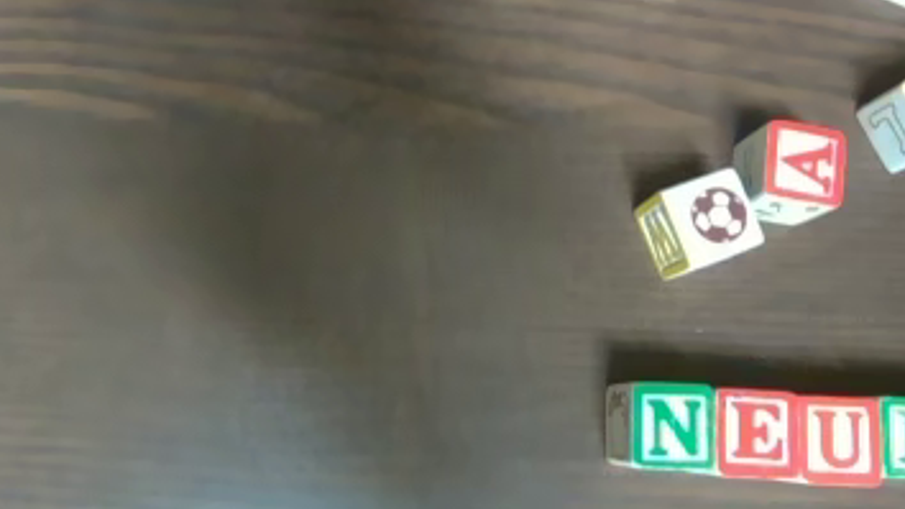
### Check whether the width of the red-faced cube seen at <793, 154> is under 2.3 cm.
No.

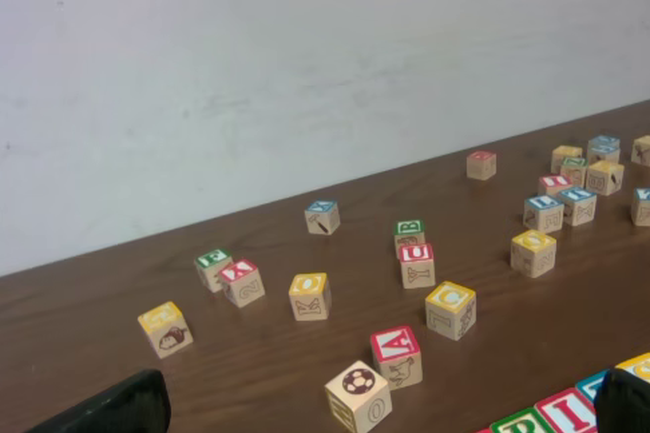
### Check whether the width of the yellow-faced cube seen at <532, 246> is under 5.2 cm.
Yes.

